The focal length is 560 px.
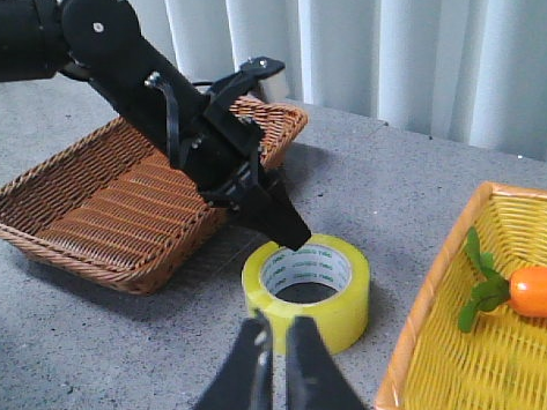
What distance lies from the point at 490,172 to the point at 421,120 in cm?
14.7

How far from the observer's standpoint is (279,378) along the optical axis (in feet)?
0.305

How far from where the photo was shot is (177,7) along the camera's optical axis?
930mm

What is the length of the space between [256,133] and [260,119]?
0.275 meters

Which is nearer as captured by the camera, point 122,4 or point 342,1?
point 122,4

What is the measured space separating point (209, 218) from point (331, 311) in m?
0.174

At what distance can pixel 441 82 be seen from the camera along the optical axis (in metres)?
0.742

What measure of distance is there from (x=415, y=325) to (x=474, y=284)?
10.9cm

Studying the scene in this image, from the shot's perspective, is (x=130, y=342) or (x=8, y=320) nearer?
(x=130, y=342)

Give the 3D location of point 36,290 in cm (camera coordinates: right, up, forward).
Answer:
(-23.9, -8.6, 57.4)

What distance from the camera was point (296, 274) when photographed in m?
0.543

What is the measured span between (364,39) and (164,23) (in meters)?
0.400

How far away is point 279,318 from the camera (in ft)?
1.494

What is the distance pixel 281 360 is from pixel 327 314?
36.7 cm

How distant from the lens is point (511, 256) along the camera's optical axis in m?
0.530

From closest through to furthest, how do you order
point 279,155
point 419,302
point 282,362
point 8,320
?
1. point 282,362
2. point 419,302
3. point 8,320
4. point 279,155

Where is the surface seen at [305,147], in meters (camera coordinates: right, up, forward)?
(0.043, 0.077, 0.757)

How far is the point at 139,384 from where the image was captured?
468 mm

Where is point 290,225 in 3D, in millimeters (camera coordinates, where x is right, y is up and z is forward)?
(15, -18, 479)

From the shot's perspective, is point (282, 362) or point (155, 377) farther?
point (155, 377)

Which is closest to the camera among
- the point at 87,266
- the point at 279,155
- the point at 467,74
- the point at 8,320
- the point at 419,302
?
the point at 419,302

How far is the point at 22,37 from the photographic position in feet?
1.209

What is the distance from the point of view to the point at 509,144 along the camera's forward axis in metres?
0.714
